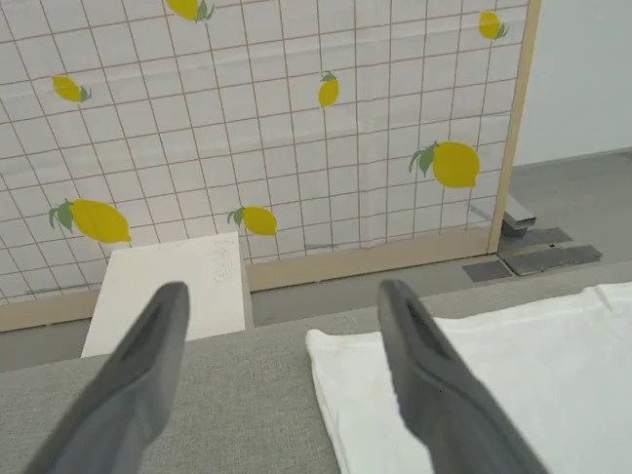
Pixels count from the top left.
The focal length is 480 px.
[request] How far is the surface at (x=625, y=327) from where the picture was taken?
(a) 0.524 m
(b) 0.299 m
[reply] (b) 0.299 m
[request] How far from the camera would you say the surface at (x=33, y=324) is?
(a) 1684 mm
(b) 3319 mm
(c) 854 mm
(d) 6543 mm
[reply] (c) 854 mm
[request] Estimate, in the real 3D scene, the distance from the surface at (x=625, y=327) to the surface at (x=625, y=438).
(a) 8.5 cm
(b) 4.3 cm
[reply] (a) 8.5 cm
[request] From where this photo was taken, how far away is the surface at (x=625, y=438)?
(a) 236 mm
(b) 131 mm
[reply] (a) 236 mm
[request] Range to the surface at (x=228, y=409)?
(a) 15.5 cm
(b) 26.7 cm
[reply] (b) 26.7 cm
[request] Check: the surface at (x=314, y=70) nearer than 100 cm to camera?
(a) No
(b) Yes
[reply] (b) Yes
